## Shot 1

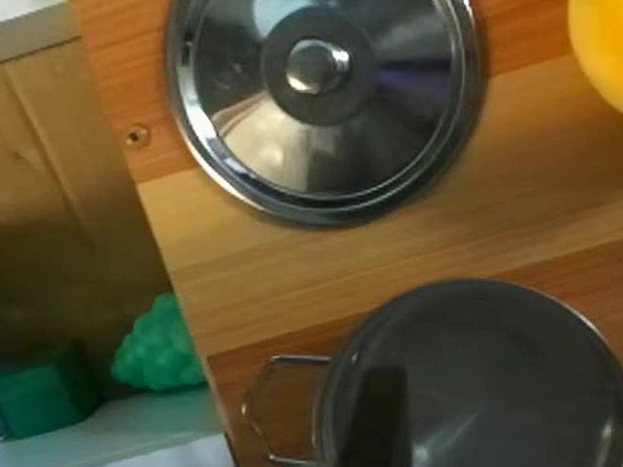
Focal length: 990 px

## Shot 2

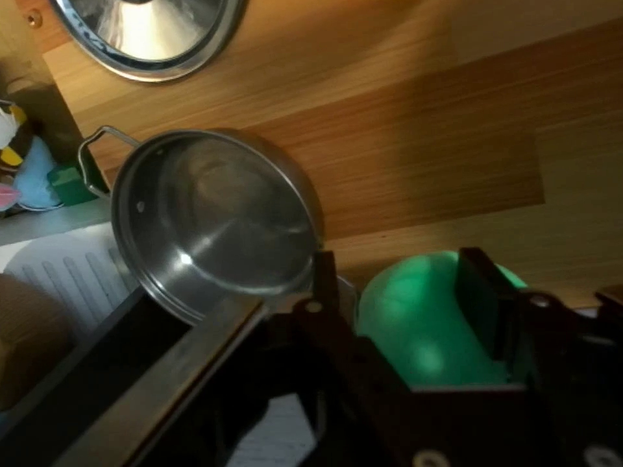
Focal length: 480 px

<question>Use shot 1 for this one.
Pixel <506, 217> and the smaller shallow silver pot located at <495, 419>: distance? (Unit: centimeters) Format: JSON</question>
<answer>{"answer_cm": 7.4}</answer>
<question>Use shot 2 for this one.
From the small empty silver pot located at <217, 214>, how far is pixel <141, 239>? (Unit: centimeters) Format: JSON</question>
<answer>{"answer_cm": 4.1}</answer>
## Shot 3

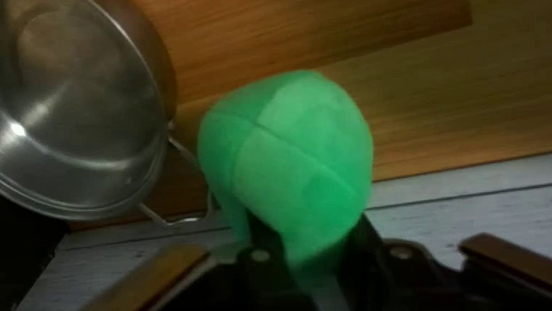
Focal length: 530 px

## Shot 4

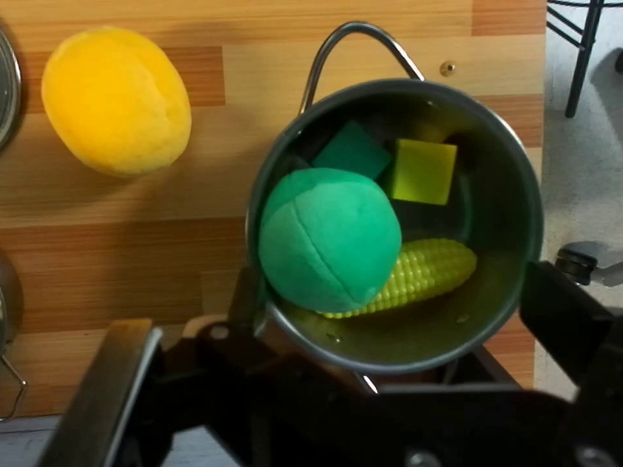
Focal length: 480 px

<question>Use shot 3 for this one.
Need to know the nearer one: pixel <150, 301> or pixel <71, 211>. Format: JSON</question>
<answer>{"answer": "pixel <150, 301>"}</answer>
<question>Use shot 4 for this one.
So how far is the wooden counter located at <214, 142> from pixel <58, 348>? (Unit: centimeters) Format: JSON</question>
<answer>{"answer_cm": 16.7}</answer>
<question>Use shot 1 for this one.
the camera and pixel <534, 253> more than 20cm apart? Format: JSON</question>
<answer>{"answer": true}</answer>
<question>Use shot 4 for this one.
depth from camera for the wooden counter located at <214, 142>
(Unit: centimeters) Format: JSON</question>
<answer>{"answer_cm": 29.5}</answer>
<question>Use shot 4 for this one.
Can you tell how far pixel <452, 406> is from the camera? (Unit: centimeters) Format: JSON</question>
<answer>{"answer_cm": 8.7}</answer>
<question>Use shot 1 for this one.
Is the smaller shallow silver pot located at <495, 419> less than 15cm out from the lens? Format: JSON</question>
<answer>{"answer": false}</answer>
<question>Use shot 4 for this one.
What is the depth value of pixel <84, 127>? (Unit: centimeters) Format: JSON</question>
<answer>{"answer_cm": 22.6}</answer>
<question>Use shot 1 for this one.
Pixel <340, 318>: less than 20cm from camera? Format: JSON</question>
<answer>{"answer": false}</answer>
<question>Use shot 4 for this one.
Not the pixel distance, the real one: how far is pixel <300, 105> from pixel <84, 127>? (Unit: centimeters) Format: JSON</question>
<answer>{"answer_cm": 12.5}</answer>
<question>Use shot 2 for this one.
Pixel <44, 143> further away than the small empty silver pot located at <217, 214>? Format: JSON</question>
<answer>{"answer": true}</answer>
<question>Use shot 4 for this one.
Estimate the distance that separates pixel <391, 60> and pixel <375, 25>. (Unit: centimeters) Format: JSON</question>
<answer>{"answer_cm": 2.4}</answer>
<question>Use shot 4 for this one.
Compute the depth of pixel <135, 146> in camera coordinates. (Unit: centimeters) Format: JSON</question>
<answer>{"answer_cm": 23.6}</answer>
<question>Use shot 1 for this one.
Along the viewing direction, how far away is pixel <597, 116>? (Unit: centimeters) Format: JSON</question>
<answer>{"answer_cm": 33.0}</answer>
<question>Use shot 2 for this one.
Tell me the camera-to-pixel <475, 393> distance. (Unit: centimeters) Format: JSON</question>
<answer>{"answer_cm": 9.0}</answer>
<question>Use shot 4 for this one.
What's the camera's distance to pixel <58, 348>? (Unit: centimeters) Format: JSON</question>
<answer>{"answer_cm": 30.9}</answer>
